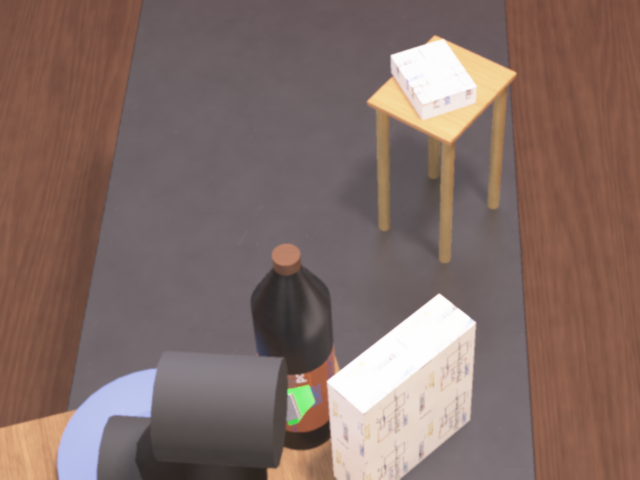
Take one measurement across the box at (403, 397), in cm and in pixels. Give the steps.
Actual size ≈ 20.2 cm
Endpoints: (333, 453), (473, 344)
Size in pixels = √((473 - 333)² + (453 - 344)²) = 177 px
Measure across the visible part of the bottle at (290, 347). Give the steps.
Actual size ≈ 8.5 cm
Endpoints: (257, 351), (333, 342)
Size in pixels = √((333 - 257)² + (351 - 342)²) = 77 px
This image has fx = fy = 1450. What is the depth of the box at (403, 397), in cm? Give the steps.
Depth = focal length × actual size / size in pixels = 1450 × 20.2 / 177 = 165.5 cm
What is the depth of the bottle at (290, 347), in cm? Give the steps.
Depth = focal length × actual size / size in pixels = 1450 × 8.5 / 77 = 160.1 cm
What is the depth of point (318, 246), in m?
1.939
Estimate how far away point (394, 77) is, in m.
1.797
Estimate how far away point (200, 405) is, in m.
1.056
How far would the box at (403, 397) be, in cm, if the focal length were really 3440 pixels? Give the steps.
Depth = focal length × actual size / size in pixels = 3440 × 20.2 / 177 = 392.6 cm
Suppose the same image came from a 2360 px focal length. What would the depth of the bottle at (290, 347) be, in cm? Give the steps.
Depth = focal length × actual size / size in pixels = 2360 × 8.5 / 77 = 260.5 cm
